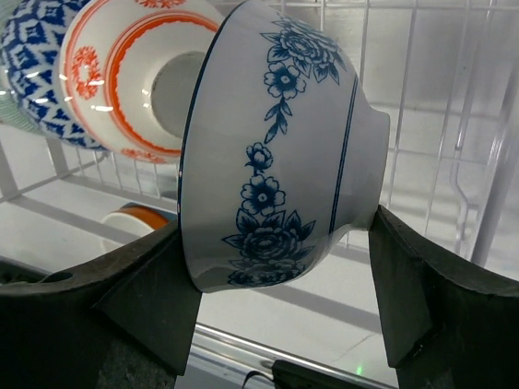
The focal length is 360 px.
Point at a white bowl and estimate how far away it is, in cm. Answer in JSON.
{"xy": [134, 49], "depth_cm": 18.0}
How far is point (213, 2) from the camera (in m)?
0.288
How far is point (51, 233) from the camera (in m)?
0.559
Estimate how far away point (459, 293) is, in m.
0.061
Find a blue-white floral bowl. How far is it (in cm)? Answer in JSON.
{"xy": [283, 157], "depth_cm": 10.0}
